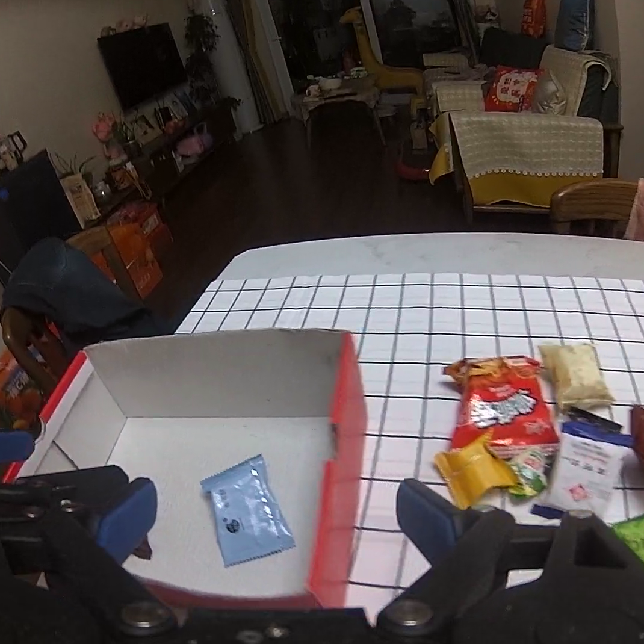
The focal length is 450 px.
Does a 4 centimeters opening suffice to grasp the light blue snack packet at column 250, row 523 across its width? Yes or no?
no

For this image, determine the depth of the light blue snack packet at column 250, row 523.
about 36.1 centimeters

